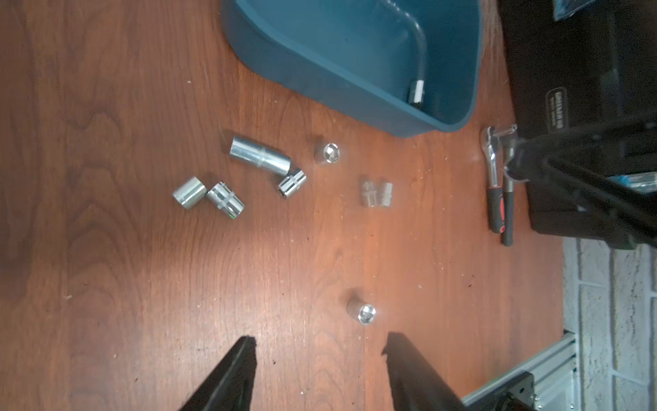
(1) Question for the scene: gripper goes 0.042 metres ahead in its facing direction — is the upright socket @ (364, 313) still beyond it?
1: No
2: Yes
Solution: 2
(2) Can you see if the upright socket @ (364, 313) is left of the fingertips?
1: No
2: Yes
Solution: 1
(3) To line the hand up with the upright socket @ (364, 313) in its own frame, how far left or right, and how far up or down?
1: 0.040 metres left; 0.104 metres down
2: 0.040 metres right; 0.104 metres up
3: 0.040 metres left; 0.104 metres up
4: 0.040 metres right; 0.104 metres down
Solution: 4
